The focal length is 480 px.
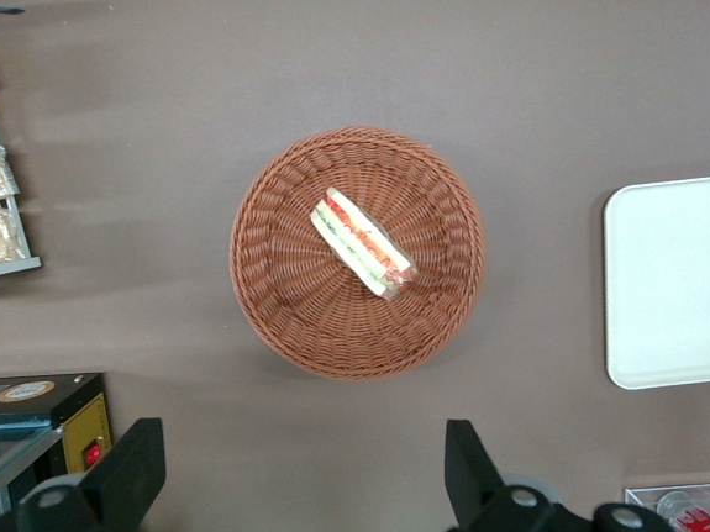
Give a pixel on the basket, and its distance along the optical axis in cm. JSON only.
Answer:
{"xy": [280, 291], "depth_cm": 60.2}

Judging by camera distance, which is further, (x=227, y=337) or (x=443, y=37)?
(x=227, y=337)

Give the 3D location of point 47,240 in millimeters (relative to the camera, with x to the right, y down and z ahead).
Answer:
(-391, -33, 597)

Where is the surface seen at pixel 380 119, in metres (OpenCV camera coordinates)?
(0.031, -0.178, 0.585)

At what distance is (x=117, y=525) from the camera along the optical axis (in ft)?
0.378

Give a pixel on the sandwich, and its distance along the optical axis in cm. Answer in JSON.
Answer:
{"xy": [364, 243], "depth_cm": 50.6}

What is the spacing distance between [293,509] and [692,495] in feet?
1.797

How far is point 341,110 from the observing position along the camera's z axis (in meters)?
0.583

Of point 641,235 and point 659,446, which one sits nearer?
point 641,235

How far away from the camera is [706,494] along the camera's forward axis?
2.168 feet

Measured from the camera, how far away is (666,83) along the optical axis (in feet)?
1.921

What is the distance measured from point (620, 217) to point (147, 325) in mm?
619

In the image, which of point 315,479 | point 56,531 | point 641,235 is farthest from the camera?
point 315,479

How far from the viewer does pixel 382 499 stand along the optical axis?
0.658 meters

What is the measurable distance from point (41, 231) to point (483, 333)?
581mm

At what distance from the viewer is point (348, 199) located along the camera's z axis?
57.9 centimetres

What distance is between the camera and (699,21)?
576mm

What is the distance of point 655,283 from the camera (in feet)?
2.031

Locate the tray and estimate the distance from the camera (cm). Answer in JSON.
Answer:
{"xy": [674, 285], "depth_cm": 62.0}

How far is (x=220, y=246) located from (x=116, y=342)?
191 mm
